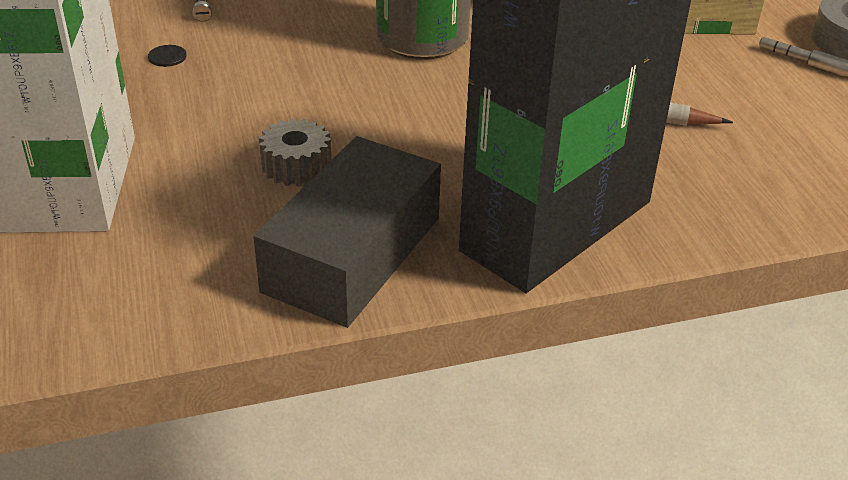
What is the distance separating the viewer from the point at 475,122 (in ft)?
1.37

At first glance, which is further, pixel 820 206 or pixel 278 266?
pixel 820 206

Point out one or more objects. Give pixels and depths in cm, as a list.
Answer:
- coin [167,55]: 58.4 cm
- gear [294,151]: 49.3 cm

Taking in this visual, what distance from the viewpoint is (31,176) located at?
0.45m

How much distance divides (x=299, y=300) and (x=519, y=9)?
14.9cm

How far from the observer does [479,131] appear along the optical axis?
41.7 centimetres

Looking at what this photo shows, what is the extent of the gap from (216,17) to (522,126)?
28.9 centimetres

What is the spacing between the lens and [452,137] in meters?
0.53

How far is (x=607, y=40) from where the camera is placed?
39.3cm

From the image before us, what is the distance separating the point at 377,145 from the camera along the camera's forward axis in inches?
18.57

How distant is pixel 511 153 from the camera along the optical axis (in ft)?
1.34

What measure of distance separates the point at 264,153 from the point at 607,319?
176mm

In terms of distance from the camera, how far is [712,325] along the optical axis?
1.66 meters

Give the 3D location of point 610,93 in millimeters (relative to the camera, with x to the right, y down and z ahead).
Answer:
(73, -58, 414)

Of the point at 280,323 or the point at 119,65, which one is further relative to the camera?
the point at 119,65

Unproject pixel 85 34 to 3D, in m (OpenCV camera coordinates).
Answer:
(-0.140, -0.085, 0.435)

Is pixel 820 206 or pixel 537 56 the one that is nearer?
pixel 537 56

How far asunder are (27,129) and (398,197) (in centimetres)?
15.5
